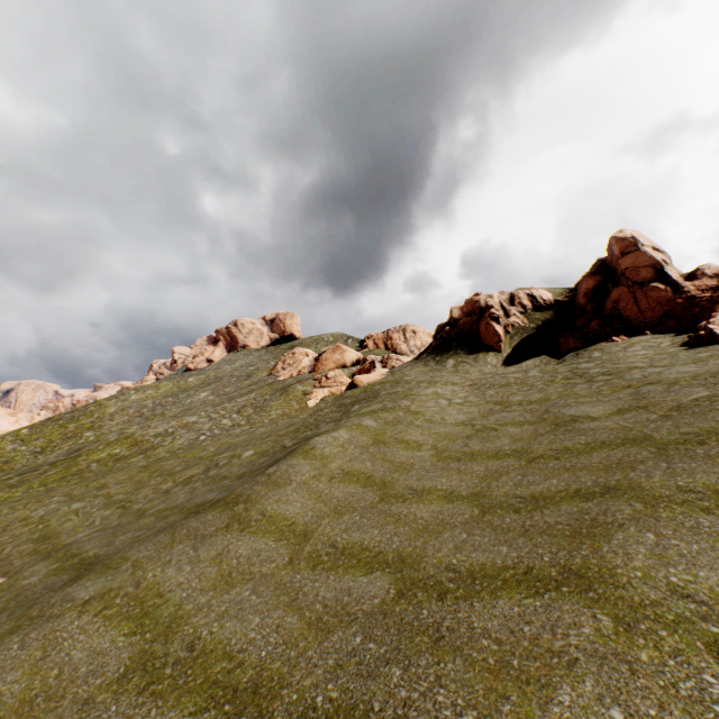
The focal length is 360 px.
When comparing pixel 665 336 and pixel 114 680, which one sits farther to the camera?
pixel 665 336

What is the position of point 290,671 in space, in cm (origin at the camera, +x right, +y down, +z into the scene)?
(-89, 402, 464)

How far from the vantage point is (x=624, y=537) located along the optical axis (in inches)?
210

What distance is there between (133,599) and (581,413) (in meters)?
14.3

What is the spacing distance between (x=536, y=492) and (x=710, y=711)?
5.50 m

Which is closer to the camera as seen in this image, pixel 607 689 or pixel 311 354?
pixel 607 689

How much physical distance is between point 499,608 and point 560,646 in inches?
40.5

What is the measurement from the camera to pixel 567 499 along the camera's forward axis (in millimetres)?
7320

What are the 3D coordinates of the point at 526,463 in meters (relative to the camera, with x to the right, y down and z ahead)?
(4.76, 2.96, 10.25)

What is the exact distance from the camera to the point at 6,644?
668cm

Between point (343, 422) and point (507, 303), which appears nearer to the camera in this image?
point (343, 422)

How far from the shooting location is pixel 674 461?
7512 mm

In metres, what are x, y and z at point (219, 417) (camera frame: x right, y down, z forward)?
(-18.41, 7.61, 47.31)

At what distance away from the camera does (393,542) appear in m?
7.66

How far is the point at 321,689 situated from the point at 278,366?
243 feet

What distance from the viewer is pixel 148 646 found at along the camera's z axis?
19.8ft

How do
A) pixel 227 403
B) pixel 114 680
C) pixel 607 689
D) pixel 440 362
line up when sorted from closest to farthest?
1. pixel 607 689
2. pixel 114 680
3. pixel 440 362
4. pixel 227 403

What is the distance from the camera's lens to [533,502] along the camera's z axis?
7781 millimetres

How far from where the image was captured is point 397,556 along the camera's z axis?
698cm

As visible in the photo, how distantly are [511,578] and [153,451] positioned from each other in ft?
135

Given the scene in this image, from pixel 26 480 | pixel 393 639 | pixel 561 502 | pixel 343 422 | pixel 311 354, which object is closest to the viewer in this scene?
pixel 393 639

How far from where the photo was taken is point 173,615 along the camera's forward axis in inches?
265

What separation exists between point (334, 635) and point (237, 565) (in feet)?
12.2
